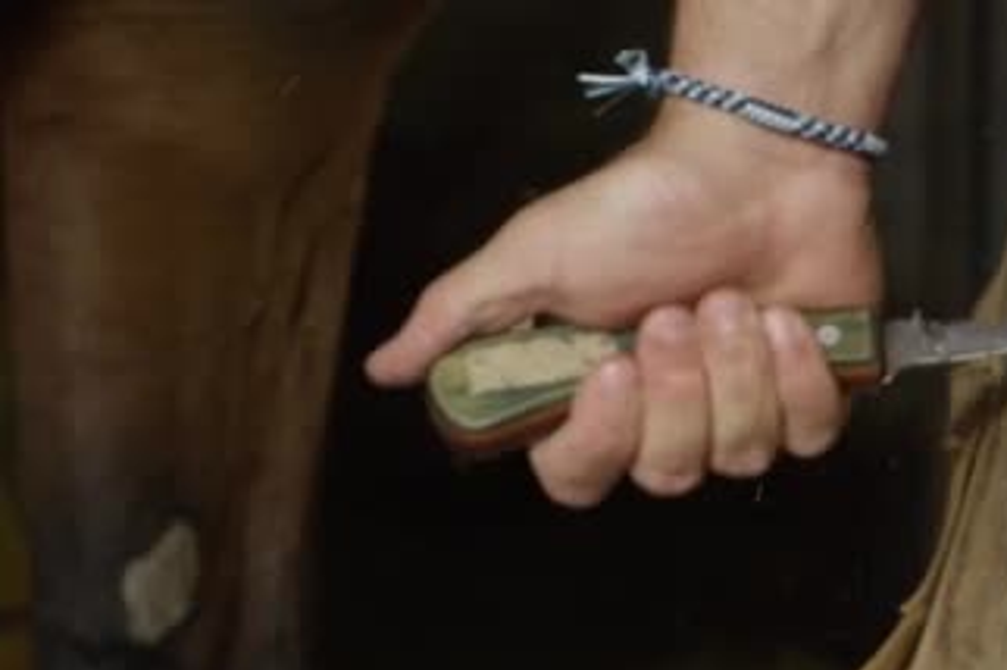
(1) Compare the depth of the wooden knife handle and point (x=173, y=496). Which is farther?
Solution: Point (x=173, y=496)
(2) Depth estimate for the woven bracelet near (x=727, y=101), please. Answer in meters.
Solution: 1.23 m
(3) At what distance from the camera does point (x=73, y=624) appear, in meters?
Solution: 1.40 m
(4) Where along the depth axis is point (x=996, y=433), counting from the camera, in meters?
Solution: 1.25 m
(5) How far away from the viewer does point (x=217, y=439) sit, in meters?
Solution: 1.40 m
(6) How far apart, point to point, are point (x=73, y=624) and the woven bracelet near (x=727, y=101), in meters?
Solution: 0.32 m
